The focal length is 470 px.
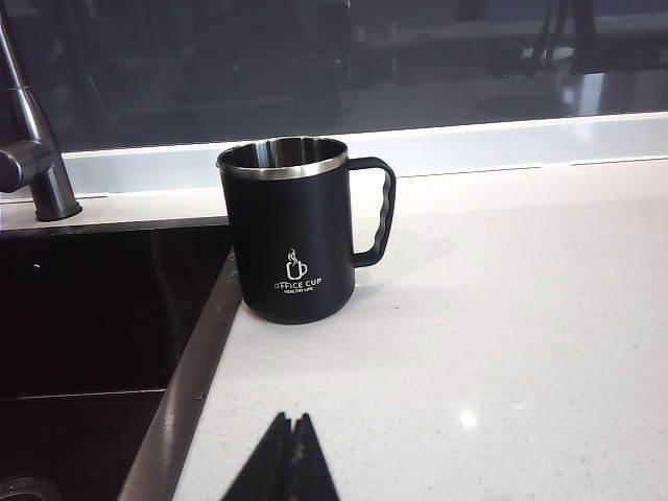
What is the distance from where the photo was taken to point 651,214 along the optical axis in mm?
455

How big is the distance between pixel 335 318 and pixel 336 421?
0.304ft

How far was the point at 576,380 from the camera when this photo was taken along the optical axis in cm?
25.9

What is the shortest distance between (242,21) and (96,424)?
0.471 meters

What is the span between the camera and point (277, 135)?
596mm

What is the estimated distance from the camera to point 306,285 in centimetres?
30.6

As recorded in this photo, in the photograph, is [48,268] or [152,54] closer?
[48,268]

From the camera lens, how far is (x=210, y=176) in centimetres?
60.2

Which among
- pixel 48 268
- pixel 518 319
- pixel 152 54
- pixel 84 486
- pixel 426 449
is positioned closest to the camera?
pixel 426 449

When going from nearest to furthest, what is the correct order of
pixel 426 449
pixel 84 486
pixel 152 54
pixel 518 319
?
pixel 426 449
pixel 518 319
pixel 84 486
pixel 152 54

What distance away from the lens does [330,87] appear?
0.573m

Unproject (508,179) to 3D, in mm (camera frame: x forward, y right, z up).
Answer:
(574, 204, 85)

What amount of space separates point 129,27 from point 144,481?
0.506 metres

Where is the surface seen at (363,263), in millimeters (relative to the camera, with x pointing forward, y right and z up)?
(347, 17, -11)

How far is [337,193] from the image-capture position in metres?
0.298

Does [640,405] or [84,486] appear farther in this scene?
[84,486]

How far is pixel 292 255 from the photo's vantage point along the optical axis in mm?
296

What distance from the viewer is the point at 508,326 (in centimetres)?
30.7

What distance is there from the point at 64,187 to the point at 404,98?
40.9cm

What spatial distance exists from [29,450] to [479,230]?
50.3 cm

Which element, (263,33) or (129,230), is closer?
(129,230)

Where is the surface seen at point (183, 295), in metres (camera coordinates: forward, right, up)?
(0.506, -0.167, -0.050)

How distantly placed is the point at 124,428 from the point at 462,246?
0.396 m
